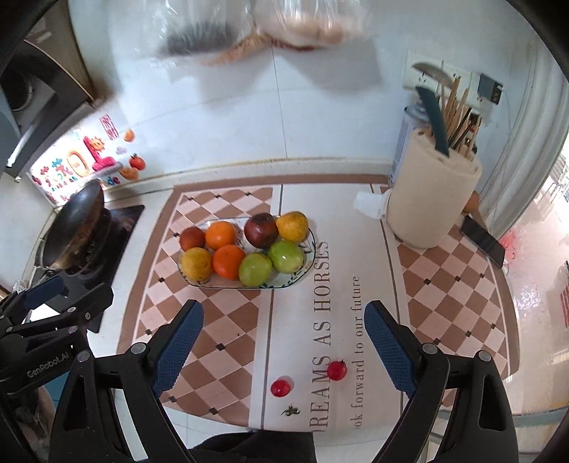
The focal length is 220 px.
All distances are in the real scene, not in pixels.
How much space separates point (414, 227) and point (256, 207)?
34.7 cm

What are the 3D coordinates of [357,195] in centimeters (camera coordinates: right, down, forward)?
(17.2, -10.6, 48.1)

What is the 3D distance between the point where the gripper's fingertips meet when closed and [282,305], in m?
0.254

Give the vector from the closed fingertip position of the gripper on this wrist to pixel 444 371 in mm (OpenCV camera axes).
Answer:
(57, 10, -77)

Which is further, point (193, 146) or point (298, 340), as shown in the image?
point (193, 146)

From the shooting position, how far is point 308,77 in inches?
13.59

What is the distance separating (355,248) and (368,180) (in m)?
0.216

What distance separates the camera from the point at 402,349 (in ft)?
0.223

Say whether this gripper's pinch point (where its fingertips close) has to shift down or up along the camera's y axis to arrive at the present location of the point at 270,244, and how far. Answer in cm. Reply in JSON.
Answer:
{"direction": "up", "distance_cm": 3.1}

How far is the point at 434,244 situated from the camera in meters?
0.380

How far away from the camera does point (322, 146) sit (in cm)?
49.1

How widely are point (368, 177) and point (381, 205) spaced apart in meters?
0.128

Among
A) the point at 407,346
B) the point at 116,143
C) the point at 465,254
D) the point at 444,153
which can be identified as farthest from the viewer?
the point at 116,143

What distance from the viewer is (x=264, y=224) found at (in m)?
0.390

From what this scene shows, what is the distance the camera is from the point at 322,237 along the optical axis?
1.449 feet

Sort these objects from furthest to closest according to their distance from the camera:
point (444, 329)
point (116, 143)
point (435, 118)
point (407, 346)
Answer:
point (116, 143) > point (444, 329) > point (435, 118) > point (407, 346)

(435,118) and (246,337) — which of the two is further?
(246,337)

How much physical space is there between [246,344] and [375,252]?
0.297 m

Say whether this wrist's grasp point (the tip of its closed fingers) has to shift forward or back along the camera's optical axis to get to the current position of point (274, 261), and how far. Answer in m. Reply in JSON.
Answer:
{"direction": "forward", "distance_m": 0.239}

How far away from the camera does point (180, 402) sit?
279 millimetres

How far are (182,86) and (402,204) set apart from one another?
20.51 inches

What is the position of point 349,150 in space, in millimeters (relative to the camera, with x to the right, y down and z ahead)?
(165, -224, 491)

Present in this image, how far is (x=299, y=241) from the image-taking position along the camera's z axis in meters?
0.395

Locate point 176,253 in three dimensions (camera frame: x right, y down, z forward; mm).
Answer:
(-244, 26, 460)

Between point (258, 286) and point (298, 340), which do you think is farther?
point (258, 286)

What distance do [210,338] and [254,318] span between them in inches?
3.51

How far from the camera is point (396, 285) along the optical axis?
0.364 metres
